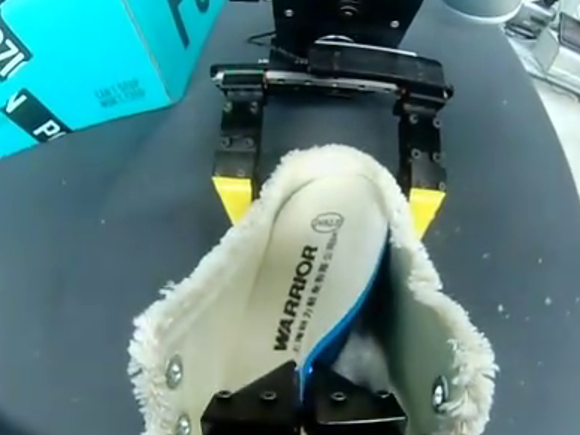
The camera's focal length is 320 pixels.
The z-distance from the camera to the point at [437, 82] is 14.6 cm.
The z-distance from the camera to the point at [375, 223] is 13.3 cm.
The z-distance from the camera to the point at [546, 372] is 12.9 cm.
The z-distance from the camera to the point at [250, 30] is 29.2 cm.
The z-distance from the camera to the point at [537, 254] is 16.4 cm.
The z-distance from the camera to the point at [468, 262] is 16.8 cm.
